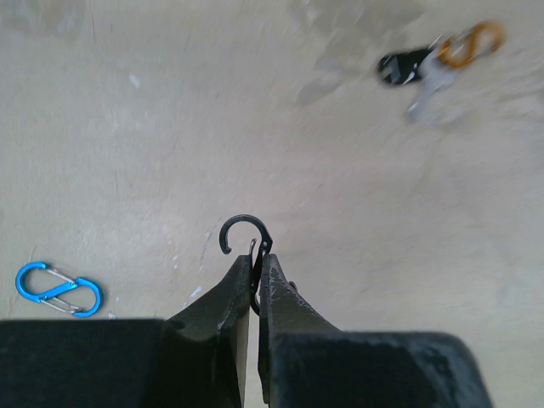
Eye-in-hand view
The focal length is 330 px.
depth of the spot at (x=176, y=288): 20.7cm
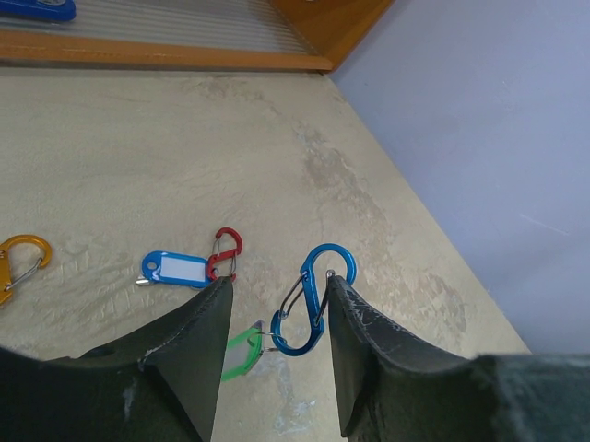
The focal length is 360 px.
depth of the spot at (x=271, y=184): 33.9cm
